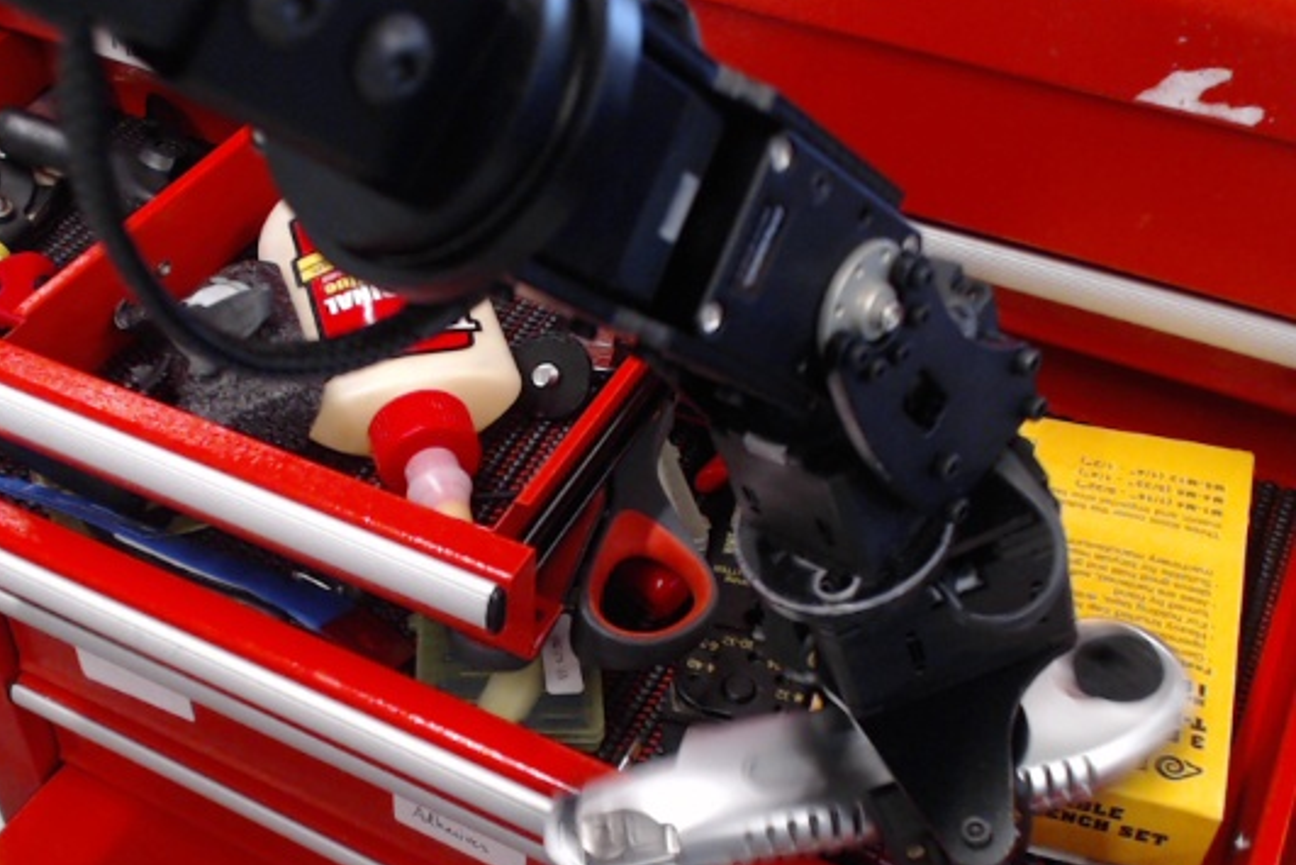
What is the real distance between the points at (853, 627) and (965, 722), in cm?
3.6
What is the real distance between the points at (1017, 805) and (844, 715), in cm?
7.3
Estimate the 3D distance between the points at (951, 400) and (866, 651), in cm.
6.1
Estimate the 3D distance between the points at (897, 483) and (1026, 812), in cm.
9.9
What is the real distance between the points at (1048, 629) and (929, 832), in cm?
4.6
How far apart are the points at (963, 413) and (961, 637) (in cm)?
6.0
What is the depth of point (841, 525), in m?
0.242
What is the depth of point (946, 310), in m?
0.216
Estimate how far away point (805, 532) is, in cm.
25.4
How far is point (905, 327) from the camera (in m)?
0.210
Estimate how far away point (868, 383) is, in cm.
20.8
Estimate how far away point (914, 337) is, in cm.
21.3
